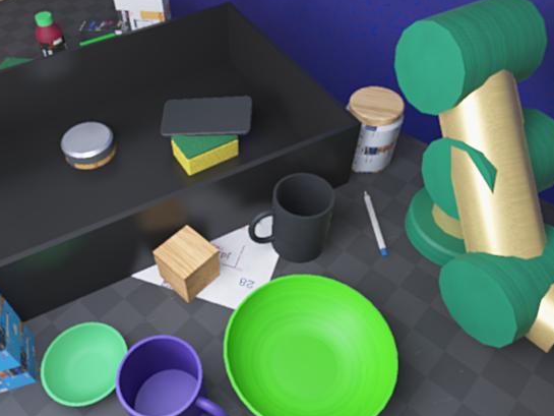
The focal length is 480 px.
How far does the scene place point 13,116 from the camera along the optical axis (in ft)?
2.632

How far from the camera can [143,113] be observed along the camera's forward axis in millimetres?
866

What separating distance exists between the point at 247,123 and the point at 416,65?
277mm

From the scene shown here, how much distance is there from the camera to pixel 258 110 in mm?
880

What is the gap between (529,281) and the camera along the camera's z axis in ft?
1.764

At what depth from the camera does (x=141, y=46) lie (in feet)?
2.790

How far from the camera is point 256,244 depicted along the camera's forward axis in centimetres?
68.9

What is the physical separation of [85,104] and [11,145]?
0.503ft

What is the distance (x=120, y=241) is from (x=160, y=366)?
0.525 ft

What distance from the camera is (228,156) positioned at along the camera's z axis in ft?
2.591

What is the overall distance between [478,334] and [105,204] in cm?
53.8

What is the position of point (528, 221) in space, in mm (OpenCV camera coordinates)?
(267, 15, 555)

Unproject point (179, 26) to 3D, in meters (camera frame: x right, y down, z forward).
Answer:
(-0.180, -0.329, 0.867)

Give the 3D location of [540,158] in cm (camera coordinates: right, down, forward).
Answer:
(28.9, -5.5, 57.7)

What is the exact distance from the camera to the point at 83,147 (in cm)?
75.1

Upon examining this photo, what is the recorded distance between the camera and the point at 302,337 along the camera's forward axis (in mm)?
598
